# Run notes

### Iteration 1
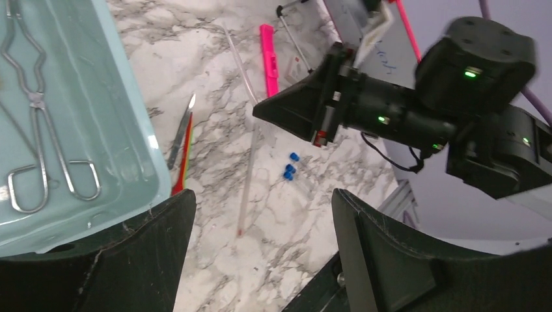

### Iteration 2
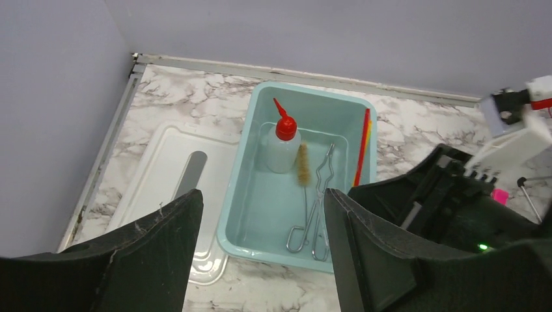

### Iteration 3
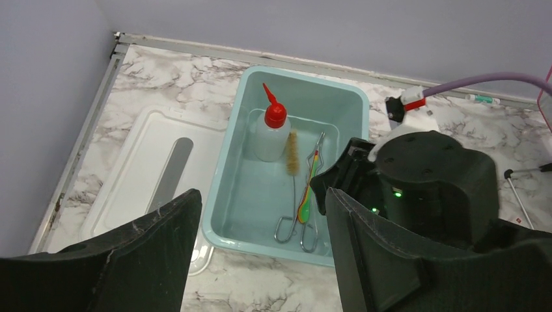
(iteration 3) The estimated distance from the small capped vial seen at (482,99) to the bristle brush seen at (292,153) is 20.6 inches.
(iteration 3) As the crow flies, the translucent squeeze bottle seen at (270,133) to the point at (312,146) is 5.6 inches.
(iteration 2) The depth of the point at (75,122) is 20.6 inches.
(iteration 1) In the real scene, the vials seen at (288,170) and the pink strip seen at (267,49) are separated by 9.3 inches, point to point.
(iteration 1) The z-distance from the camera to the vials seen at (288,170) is 20.9 inches.
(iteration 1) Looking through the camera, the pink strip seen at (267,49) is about 21.1 inches away.
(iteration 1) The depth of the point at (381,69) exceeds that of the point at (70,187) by 9.6 inches.
